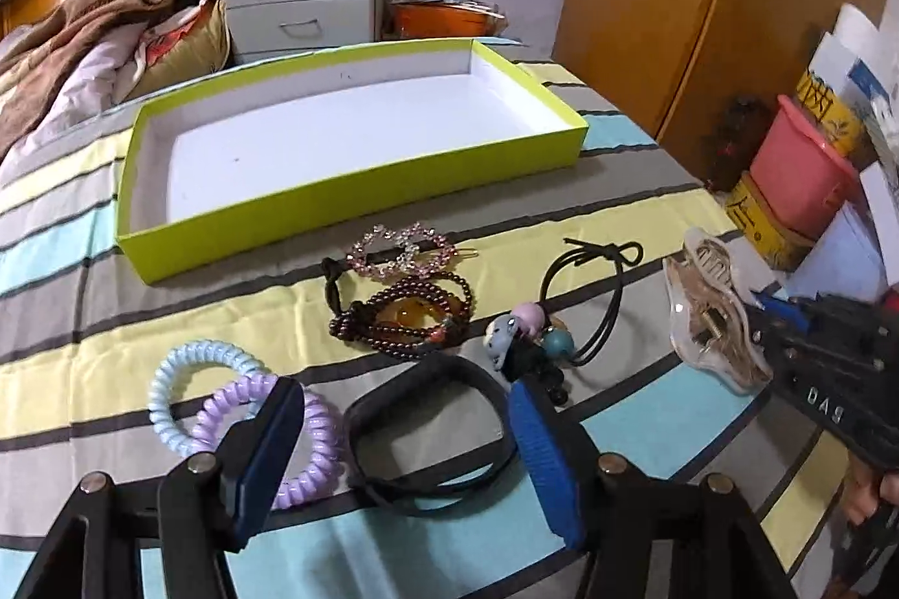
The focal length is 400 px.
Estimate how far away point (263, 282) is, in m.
0.178
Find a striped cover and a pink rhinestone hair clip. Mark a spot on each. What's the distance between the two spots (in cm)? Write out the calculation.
Striped cover: at (347, 587), depth ≈ 10.6 cm
Pink rhinestone hair clip: at (408, 239), depth ≈ 18.5 cm
Gap in the image plane ≈ 12.6 cm
Depth gap = 18.5 − 10.6 = 7.9 cm
Total distance = √(gap in the image plane² + depth gap²) = √(12.6² + 7.9²) = 14.9 cm
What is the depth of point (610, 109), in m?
0.309
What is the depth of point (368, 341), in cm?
16.3
